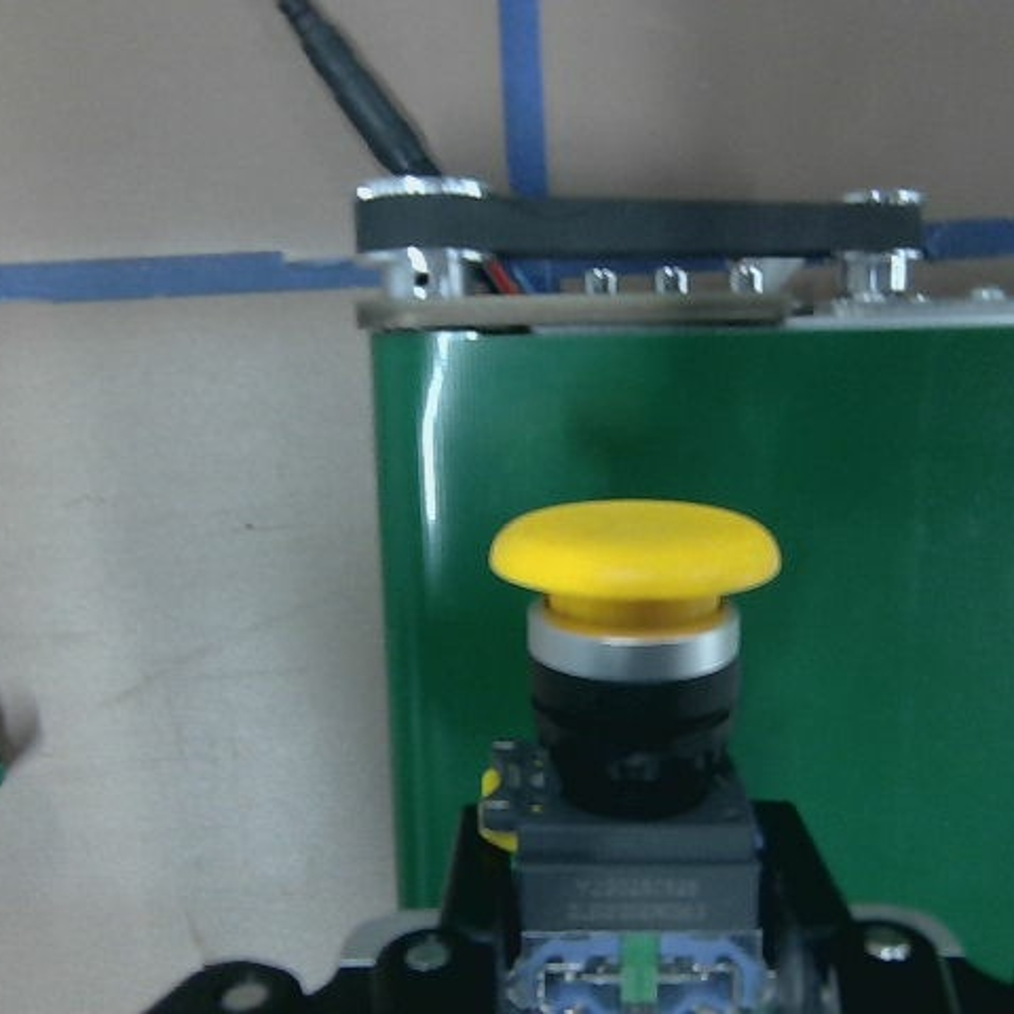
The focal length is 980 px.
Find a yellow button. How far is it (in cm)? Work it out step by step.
Pixel: (649, 565)
Opposite edges: (491, 565), (780, 565)
Apparent span = 780 - 491 = 289 px
Actual span ≈ 4.2 cm
Distance from the camera = focal length · actual span / apparent span = 980 · 4.2 / 289 = 14.2 cm
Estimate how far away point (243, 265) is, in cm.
24.5
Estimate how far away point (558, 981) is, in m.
0.14
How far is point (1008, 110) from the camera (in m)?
0.25
